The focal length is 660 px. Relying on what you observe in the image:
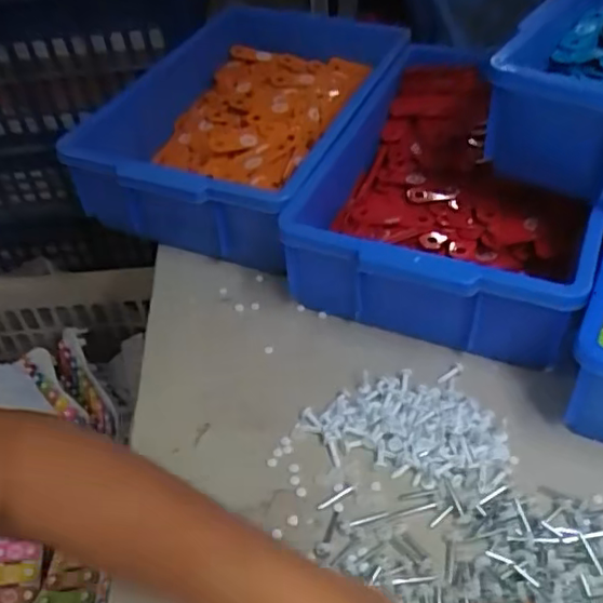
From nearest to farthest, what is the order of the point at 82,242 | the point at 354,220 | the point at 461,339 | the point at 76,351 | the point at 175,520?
the point at 175,520, the point at 461,339, the point at 354,220, the point at 76,351, the point at 82,242

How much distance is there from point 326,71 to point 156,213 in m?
0.290

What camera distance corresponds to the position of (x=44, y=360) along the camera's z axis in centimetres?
114.7

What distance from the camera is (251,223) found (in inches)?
22.89

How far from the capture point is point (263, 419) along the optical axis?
1.677 feet

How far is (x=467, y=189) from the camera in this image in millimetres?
617

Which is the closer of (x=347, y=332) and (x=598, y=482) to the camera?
(x=598, y=482)

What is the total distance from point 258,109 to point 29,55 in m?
0.462

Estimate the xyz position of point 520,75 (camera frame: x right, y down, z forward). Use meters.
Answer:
(0.157, -0.162, 0.477)

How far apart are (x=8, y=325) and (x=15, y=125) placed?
0.327 m

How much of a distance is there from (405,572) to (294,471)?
10.7 cm

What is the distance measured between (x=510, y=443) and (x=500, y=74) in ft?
0.887

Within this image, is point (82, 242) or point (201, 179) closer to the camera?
point (201, 179)

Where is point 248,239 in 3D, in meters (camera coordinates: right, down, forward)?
(-0.049, -0.056, 0.602)

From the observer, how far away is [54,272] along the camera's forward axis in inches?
42.05

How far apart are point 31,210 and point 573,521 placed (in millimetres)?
1051

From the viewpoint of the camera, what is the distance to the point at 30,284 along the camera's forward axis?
1.076m

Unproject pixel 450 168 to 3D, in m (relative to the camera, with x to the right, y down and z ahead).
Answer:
(0.140, -0.125, 0.624)

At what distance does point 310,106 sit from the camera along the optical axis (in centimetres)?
72.4

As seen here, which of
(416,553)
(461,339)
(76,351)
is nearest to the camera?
(416,553)

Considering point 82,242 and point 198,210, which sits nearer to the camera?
point 198,210

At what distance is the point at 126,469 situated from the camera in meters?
0.366

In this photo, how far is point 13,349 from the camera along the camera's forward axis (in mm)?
1146
